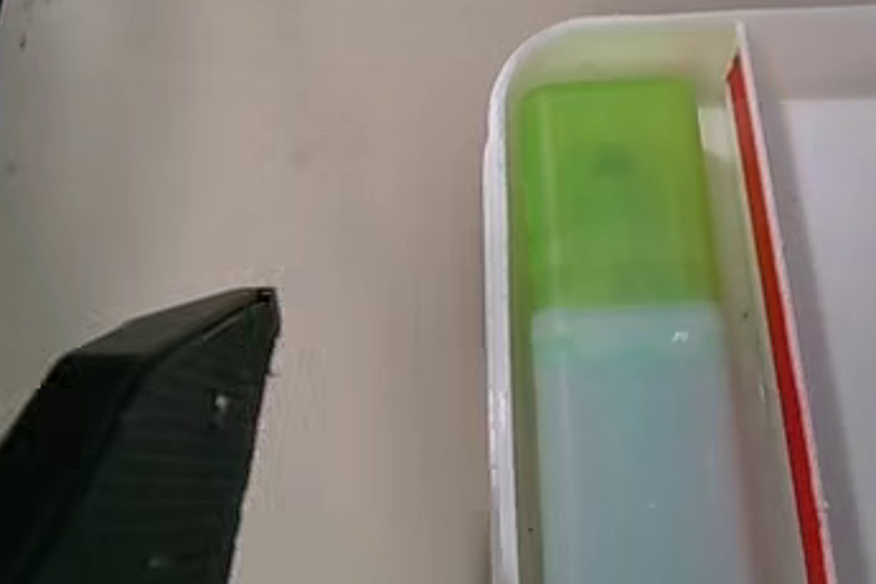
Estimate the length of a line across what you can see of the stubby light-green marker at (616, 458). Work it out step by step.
Physical size ≈ 3.1 cm
Edges: (521, 464), (734, 452)
Size in the image = √((734 - 521)² + (464 - 452)²) = 213 px
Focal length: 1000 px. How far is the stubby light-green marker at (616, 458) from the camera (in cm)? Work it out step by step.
Distance from the camera = focal length · physical size / size in the image = 1000 · 3.1 / 213 = 14.6 cm
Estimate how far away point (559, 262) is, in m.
0.154
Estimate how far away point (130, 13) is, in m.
0.185
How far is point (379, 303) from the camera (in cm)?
16.4
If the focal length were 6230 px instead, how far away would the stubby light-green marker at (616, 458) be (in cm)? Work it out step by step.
Distance from the camera = focal length · physical size / size in the image = 6230 · 3.1 / 213 = 90.7 cm
